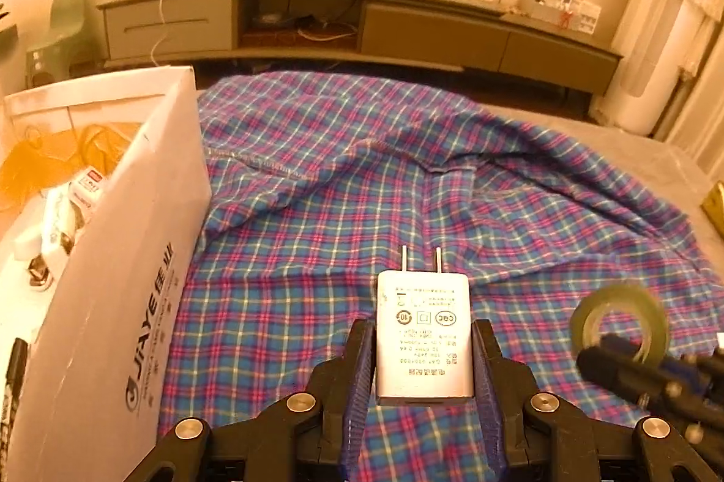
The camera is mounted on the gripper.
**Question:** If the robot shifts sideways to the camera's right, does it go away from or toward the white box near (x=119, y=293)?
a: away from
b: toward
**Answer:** a: away from

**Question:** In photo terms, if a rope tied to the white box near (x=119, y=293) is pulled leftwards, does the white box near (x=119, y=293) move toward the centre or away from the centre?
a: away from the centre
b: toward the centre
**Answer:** a: away from the centre

